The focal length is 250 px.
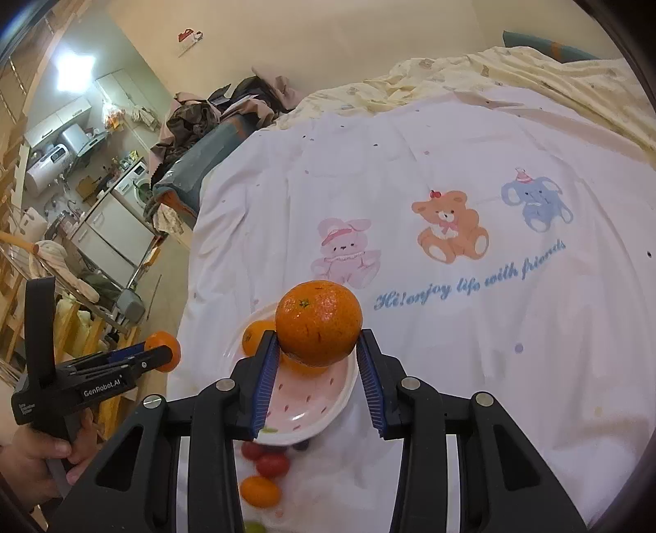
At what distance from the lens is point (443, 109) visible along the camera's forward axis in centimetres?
52.1

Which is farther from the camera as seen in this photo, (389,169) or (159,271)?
(159,271)

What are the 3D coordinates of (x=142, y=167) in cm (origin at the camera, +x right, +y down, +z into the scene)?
(-205.4, -123.7, 225.5)

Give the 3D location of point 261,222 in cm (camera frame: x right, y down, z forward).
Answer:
(-12.0, -10.8, 52.3)

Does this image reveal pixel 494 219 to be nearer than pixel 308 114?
Yes

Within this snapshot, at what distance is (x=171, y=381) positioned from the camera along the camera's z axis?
347mm

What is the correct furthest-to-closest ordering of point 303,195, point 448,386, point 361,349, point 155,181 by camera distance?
point 155,181 → point 303,195 → point 448,386 → point 361,349

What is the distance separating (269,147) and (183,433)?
76.9 centimetres

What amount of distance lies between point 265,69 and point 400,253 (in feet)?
4.554

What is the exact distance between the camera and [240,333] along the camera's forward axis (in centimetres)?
35.3

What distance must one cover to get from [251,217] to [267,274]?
0.637ft

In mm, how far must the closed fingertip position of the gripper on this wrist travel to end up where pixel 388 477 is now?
178

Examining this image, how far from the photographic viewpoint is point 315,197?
0.487 m

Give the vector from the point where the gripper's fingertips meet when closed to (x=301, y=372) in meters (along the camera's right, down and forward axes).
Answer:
(-0.021, 0.080, 0.150)

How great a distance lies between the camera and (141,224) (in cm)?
224.4

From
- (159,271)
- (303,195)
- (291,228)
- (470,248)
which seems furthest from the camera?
(159,271)

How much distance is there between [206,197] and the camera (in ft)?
1.814

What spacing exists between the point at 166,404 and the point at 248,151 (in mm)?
737

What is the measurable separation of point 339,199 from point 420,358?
326 millimetres

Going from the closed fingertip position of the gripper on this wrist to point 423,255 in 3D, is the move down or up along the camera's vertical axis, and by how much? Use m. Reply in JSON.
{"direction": "up", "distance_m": 0.059}

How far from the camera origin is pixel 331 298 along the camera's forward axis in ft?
0.367

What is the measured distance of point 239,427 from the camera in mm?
63

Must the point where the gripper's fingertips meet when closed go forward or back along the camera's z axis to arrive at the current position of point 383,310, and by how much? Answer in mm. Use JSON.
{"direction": "forward", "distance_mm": 167}

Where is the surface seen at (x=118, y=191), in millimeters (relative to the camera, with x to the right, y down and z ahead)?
(-2096, -853, 1939)

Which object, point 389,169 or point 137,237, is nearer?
point 389,169

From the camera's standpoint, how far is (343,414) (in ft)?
0.804

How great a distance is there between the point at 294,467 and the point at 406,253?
12.02 inches
